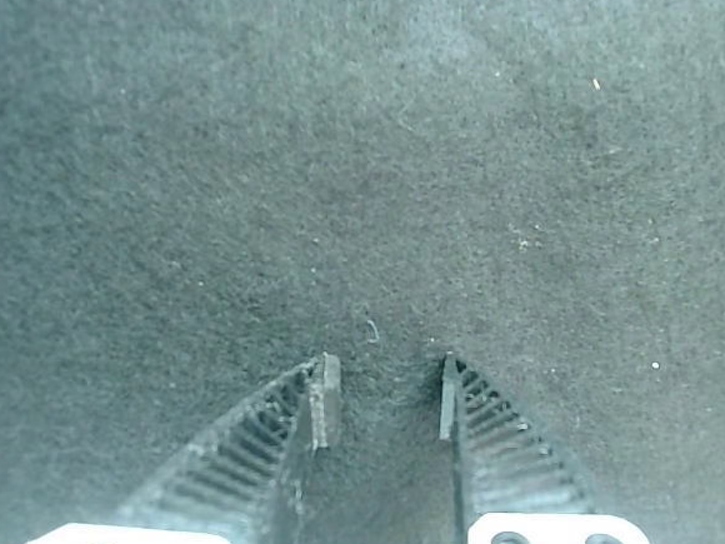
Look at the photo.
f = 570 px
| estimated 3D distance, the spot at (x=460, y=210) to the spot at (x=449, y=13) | 1.8 inches. |
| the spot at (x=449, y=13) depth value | 5.2 inches. |
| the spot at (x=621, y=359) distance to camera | 5.5 inches. |
